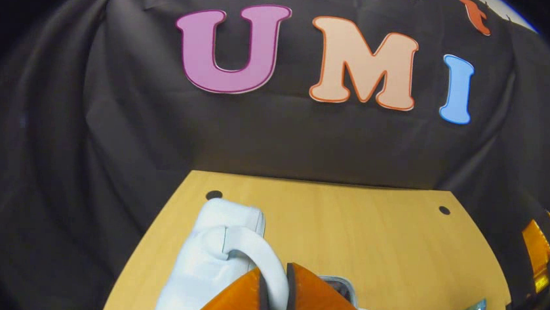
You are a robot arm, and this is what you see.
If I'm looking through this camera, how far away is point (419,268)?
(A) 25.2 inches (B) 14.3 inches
(B)
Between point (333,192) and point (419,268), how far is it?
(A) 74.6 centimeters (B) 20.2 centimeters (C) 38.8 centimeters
(C)
